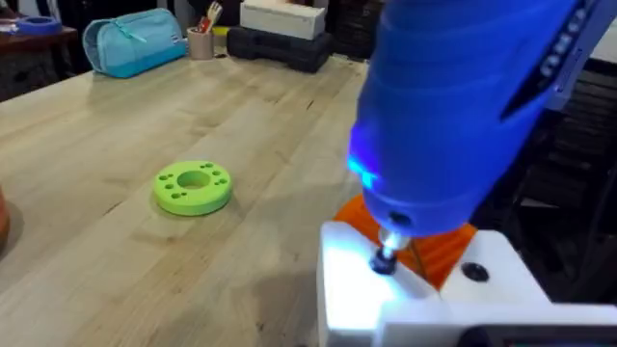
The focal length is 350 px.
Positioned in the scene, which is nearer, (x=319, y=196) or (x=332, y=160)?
(x=319, y=196)

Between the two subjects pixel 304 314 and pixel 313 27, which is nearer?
pixel 304 314

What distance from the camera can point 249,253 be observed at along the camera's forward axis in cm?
37.9

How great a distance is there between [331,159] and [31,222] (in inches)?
15.20

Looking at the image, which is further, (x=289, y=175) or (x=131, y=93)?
(x=131, y=93)

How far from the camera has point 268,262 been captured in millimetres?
373

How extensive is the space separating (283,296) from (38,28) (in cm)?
146.3

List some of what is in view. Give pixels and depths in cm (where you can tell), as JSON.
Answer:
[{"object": "teal pouch", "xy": [135, 43], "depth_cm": 72.2}, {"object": "screwdriver", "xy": [463, 106]}]

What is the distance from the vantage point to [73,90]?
648 mm

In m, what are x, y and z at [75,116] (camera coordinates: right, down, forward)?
(-0.373, -0.099, 0.570)

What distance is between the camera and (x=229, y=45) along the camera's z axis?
2.898 ft

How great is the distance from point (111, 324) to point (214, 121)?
38.0cm

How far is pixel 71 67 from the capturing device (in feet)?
5.71

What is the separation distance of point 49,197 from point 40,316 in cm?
16.9

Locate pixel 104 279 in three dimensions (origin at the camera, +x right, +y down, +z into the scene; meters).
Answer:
(-0.190, 0.097, 0.333)

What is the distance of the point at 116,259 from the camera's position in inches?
13.84

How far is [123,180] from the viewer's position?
0.45 metres

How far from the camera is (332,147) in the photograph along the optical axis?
1.918ft
